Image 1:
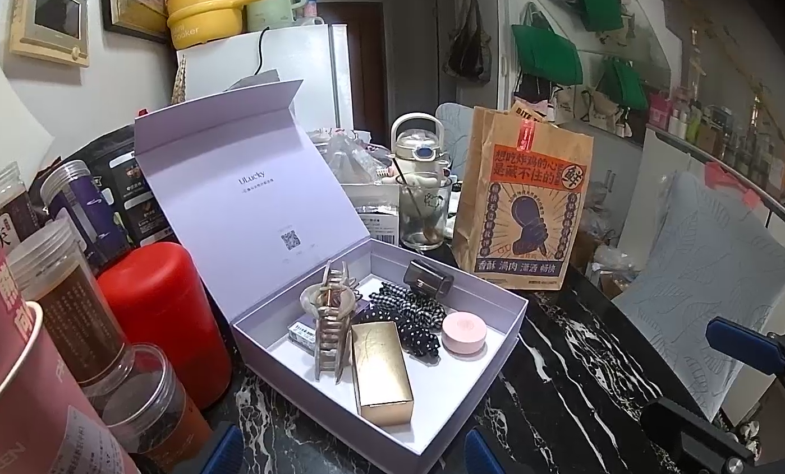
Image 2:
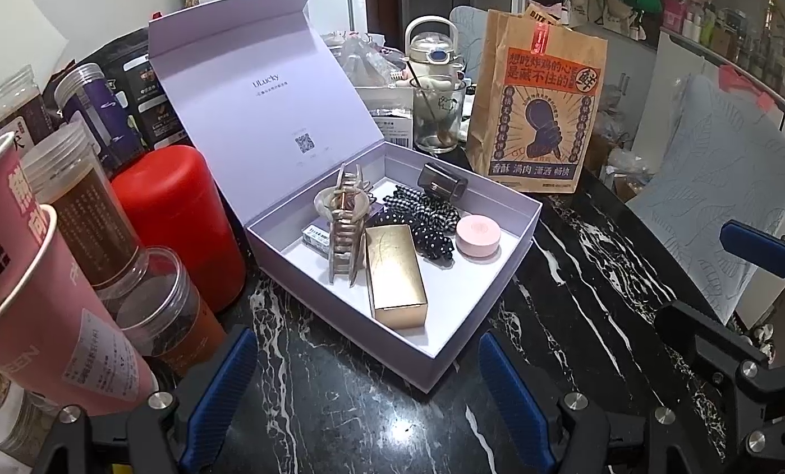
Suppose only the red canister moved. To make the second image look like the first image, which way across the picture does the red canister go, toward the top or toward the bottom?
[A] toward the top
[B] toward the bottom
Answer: [B]
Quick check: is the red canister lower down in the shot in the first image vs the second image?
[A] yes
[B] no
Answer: [A]
